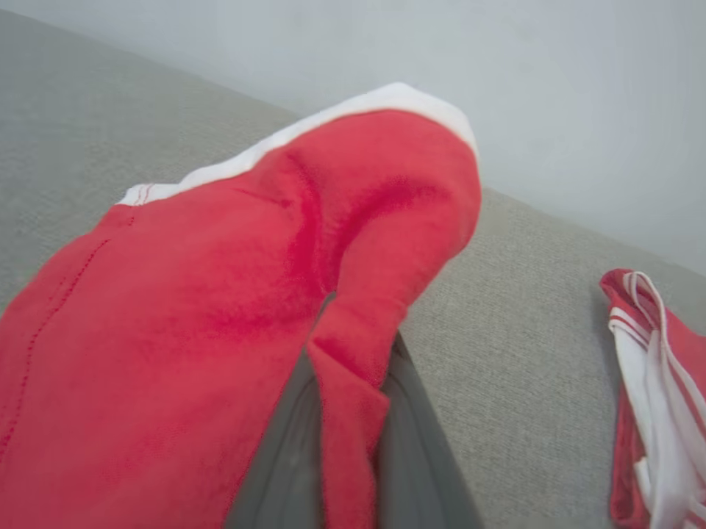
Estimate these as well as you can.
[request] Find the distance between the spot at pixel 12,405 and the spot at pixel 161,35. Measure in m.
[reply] roughly 0.543 m
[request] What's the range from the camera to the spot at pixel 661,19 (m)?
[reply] roughly 0.314 m
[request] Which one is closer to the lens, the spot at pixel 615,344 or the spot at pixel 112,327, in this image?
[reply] the spot at pixel 112,327
